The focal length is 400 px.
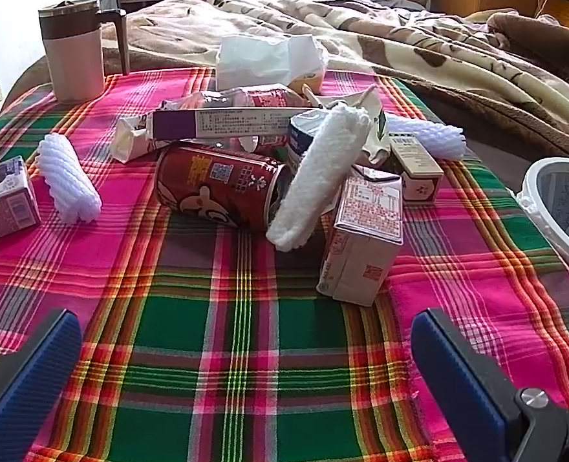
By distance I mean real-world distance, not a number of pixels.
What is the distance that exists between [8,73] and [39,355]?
173.2cm

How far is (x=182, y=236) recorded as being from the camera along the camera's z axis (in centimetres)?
26.8

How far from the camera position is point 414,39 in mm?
897

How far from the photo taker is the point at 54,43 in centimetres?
39.6

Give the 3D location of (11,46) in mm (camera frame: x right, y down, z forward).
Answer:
(-1123, -753, 1234)

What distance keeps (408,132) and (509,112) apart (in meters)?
0.41

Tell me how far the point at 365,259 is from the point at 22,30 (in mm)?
1811

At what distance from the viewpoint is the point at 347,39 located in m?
0.92

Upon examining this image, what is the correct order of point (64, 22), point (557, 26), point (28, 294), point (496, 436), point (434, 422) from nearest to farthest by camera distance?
point (496, 436)
point (434, 422)
point (28, 294)
point (64, 22)
point (557, 26)

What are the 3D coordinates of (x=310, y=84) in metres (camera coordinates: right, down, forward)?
(0.034, -0.178, 0.464)

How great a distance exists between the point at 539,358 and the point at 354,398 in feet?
0.39

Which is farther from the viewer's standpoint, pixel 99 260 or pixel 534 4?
pixel 534 4

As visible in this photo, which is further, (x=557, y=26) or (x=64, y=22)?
(x=557, y=26)

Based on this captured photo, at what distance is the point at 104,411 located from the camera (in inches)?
6.34

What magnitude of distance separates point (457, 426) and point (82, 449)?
0.15 metres

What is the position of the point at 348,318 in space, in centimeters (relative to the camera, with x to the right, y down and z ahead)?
(3.6, 4.9, 21.9)

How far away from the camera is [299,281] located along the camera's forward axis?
24.4 centimetres

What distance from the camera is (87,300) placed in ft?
0.71

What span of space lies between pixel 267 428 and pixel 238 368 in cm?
3.5

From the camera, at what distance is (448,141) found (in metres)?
0.35

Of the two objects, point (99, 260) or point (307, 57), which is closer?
point (99, 260)

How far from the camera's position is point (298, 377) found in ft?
0.62

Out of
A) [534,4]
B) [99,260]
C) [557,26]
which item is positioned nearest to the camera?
[99,260]
